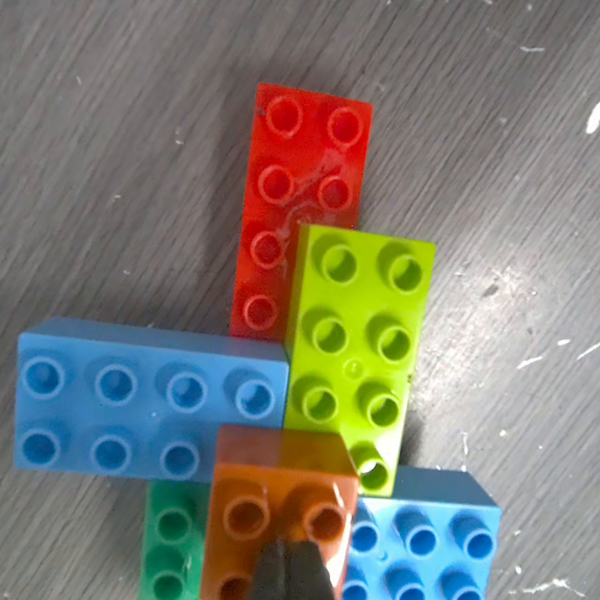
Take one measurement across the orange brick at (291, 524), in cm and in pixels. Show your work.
Physical size ~ 2.9 cm
Opposite edges: (208, 516), (348, 530)
Size in pixels = sqrt((348 - 208)**2 + (530 - 516)**2) = 141 px
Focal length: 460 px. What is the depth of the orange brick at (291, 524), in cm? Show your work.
Distance from the camera = focal length * physical size / size in pixels = 460 * 2.9 / 141 = 9.5 cm
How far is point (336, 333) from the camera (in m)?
0.112
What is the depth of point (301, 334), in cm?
11.1
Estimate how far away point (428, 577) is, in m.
0.127
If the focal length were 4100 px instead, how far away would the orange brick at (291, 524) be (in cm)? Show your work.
Distance from the camera = focal length * physical size / size in pixels = 4100 * 2.9 / 141 = 84.3 cm
